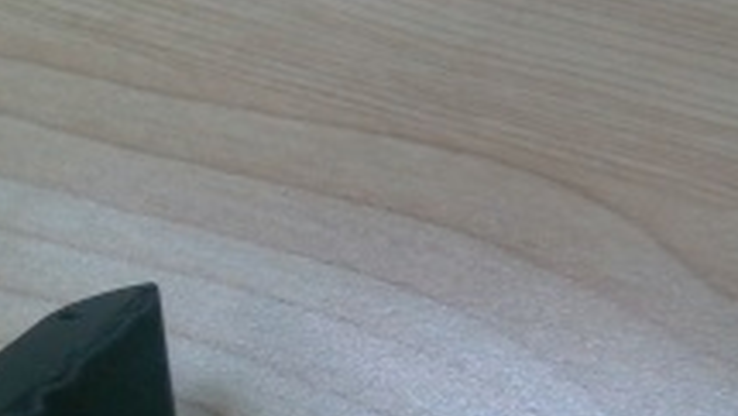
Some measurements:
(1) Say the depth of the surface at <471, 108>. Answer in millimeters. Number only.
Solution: 123
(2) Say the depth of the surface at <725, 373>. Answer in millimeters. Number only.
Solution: 95
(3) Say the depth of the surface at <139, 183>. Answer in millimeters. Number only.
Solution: 122
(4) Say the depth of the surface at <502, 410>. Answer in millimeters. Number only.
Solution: 96
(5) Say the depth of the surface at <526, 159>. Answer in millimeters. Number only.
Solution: 117
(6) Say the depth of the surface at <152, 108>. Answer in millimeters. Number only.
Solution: 130
